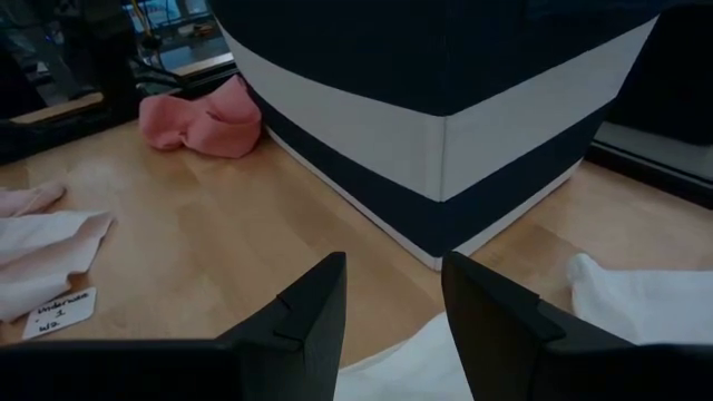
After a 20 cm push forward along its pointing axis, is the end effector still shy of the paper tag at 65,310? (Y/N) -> N.
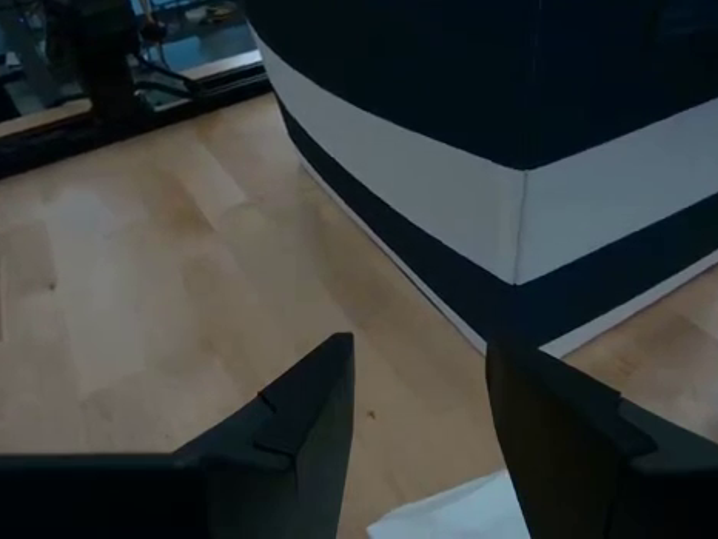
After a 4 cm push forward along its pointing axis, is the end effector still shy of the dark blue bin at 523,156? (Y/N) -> Y.
